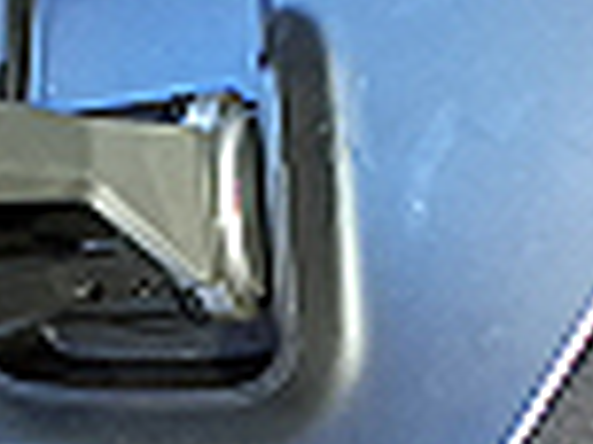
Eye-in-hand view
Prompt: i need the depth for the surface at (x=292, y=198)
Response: 39.0 cm

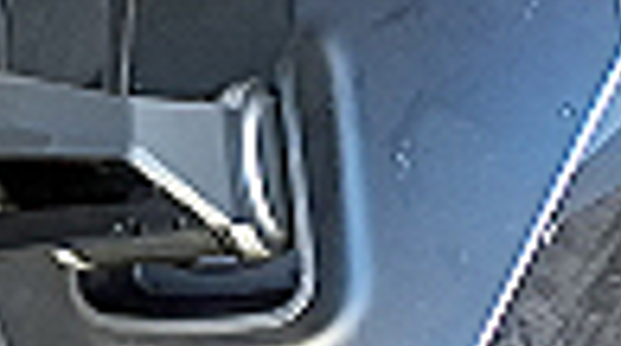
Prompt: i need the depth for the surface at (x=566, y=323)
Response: 70.5 cm

